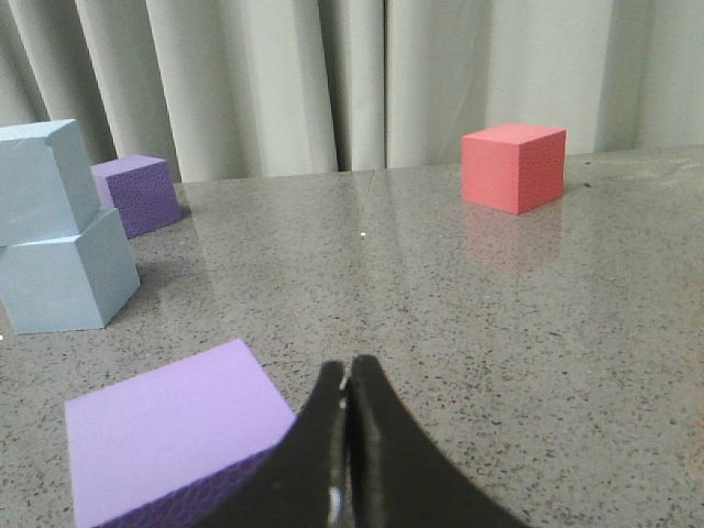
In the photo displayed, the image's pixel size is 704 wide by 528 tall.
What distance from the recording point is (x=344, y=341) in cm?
30.3

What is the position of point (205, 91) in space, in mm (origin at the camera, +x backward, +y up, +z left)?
(-632, 185, 167)

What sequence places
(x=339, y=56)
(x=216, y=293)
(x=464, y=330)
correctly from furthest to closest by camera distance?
(x=339, y=56)
(x=216, y=293)
(x=464, y=330)

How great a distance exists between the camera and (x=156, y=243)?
1.570 feet

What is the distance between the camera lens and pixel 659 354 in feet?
0.86

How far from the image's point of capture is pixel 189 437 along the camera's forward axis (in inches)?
6.19

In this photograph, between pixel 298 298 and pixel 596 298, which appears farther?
pixel 298 298

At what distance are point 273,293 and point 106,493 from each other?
0.23 metres

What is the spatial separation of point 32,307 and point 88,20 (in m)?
0.41

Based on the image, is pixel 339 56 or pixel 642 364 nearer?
pixel 642 364

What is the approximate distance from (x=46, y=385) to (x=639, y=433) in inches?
11.44

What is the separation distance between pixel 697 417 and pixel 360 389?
0.19 meters

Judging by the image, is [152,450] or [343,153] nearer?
[152,450]

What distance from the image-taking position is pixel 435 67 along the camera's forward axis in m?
0.59

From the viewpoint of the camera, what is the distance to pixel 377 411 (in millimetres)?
90

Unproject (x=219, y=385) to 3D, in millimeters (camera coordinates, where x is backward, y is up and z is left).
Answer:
(-179, -44, 42)

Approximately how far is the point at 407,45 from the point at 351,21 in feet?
0.21

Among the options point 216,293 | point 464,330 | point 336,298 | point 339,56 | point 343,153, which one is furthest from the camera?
point 343,153

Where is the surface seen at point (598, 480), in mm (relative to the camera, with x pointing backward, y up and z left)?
(-200, -84, -92)

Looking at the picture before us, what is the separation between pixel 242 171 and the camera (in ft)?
2.24

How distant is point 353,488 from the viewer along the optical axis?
0.318 feet

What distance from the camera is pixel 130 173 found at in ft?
1.60

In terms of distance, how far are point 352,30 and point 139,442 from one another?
19.98 inches
